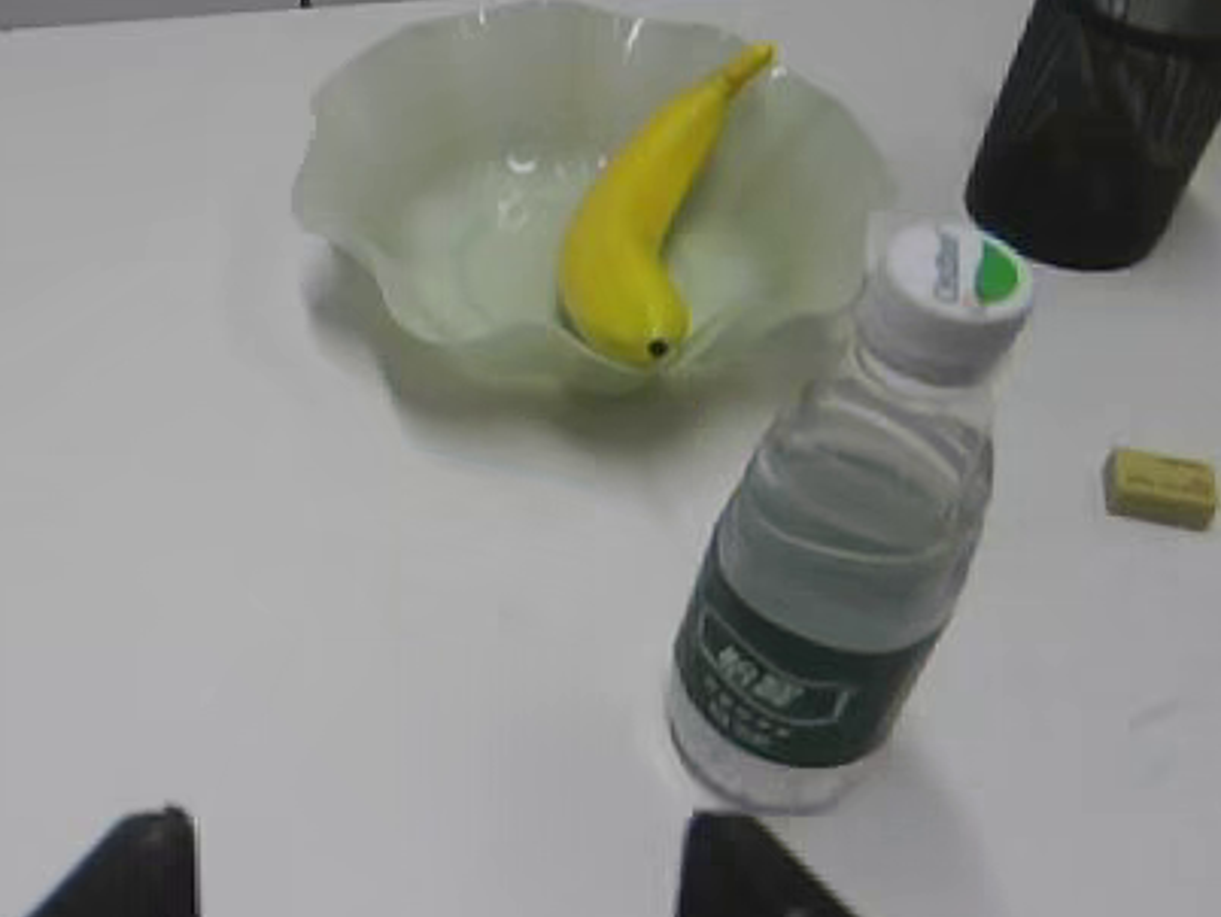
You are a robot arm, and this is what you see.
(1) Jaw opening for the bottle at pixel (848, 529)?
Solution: 5.3 cm
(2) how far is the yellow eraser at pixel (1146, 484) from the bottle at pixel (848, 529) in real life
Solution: 21.4 cm
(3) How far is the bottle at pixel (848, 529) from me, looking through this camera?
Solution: 33.7 cm
